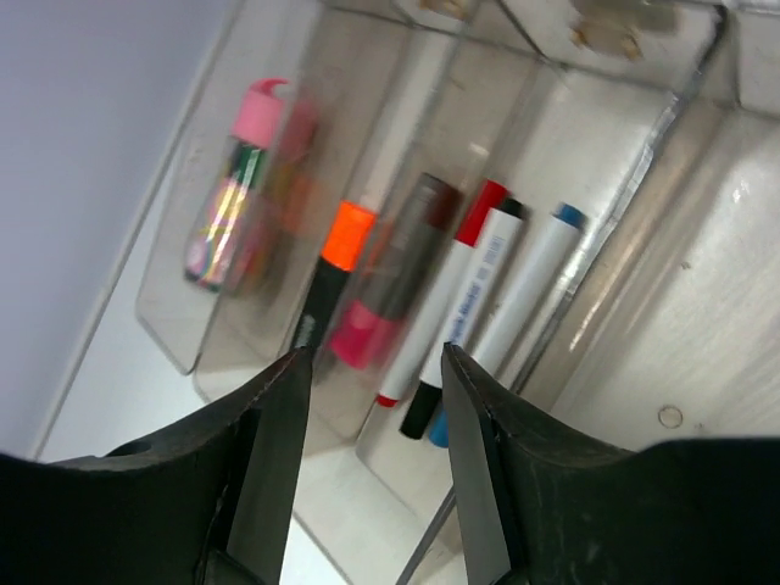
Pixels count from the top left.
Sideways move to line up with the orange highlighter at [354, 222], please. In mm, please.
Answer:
left: 14
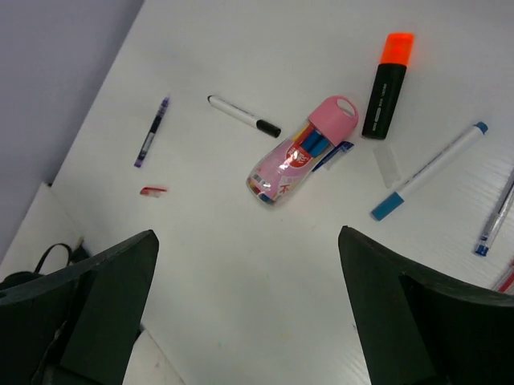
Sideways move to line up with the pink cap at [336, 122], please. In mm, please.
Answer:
right: 80
